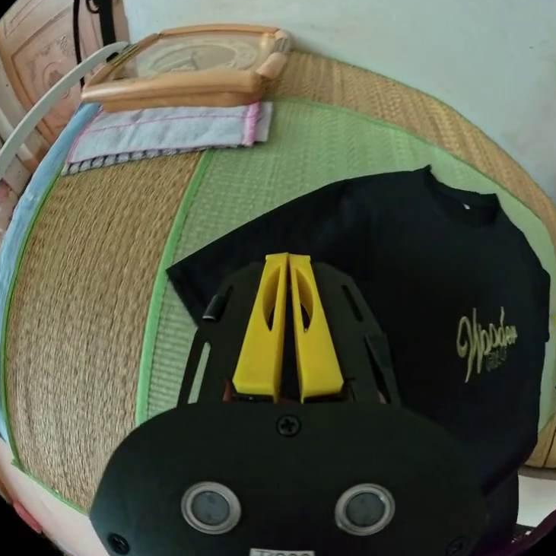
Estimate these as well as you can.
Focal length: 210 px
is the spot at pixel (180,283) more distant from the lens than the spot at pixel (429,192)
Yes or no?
no
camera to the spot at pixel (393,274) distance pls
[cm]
24.9
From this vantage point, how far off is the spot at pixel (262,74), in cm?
22.7
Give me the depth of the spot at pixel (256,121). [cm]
26.8
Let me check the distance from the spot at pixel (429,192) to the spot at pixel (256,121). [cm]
30.8
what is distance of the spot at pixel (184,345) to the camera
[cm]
20.9
